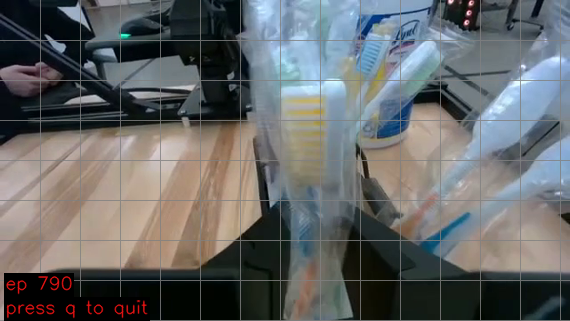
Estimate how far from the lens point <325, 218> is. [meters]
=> Point <325, 218> sits about 0.092 meters away.
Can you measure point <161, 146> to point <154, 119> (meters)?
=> They're about 0.087 meters apart.
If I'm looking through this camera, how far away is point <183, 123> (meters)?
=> It's about 0.487 meters away.
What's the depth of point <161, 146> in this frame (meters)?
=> 0.428 meters.
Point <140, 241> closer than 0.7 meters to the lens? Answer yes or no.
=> yes
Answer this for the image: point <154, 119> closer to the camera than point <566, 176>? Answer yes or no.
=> no
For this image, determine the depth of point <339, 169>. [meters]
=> It's 0.087 meters away.
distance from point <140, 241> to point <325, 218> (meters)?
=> They're about 0.252 meters apart.
